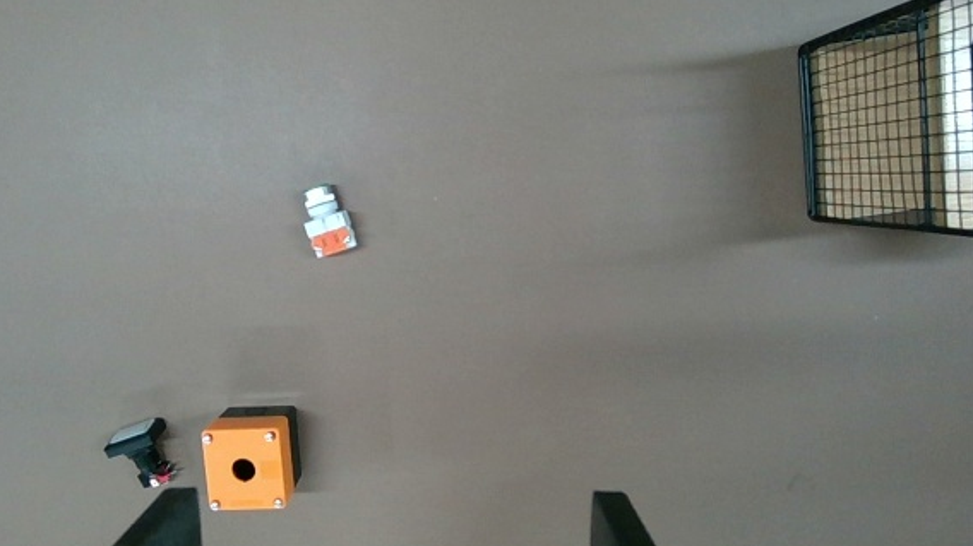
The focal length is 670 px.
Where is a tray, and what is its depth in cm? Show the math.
Pixel: (886, 117)
Opposite edges: (889, 11), (889, 226)
Span in the image = 226 − 11 = 215 px
Physical span ≈ 15.7 cm
Depth = focal length × physical span ÷ span in the image = 670 × 15.7 ÷ 215 = 48.9 cm
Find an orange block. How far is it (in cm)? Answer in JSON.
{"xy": [244, 490], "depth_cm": 60.0}
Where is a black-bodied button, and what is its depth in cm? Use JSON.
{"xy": [141, 451], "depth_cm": 63.3}
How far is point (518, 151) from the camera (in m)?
0.609
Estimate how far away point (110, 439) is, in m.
0.664
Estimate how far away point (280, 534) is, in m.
0.672
